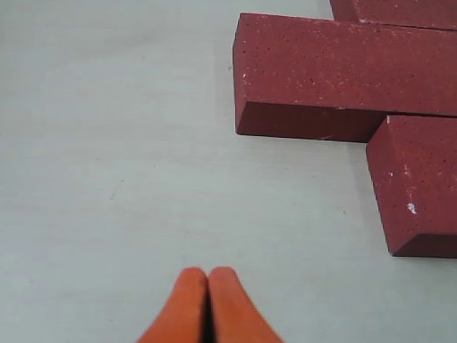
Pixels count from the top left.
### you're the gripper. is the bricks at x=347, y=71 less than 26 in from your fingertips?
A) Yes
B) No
A)

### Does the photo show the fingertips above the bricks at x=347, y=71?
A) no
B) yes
A)

